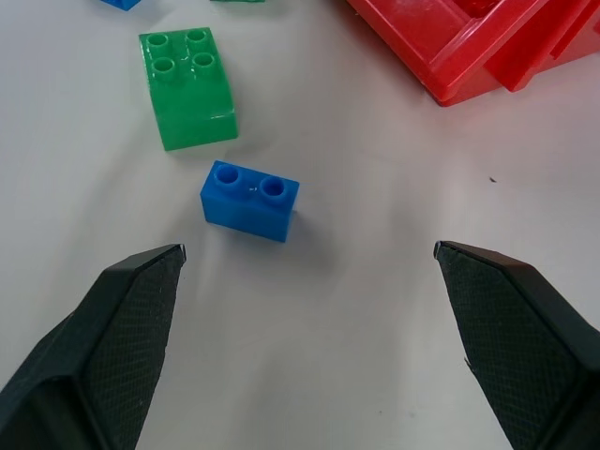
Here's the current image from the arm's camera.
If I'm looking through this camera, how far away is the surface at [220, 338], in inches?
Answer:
4.9 inches.
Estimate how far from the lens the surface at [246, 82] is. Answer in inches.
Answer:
7.3 inches.
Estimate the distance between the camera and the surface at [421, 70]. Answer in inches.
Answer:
6.6 inches.
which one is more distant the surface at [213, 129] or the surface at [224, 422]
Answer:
The surface at [213, 129].
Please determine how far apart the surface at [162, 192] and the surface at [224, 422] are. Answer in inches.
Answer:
3.6 inches.
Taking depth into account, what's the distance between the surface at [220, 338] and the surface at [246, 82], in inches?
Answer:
5.0 inches.
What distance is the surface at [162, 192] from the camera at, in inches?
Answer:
6.0 inches.
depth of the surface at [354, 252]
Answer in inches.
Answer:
5.7 inches.
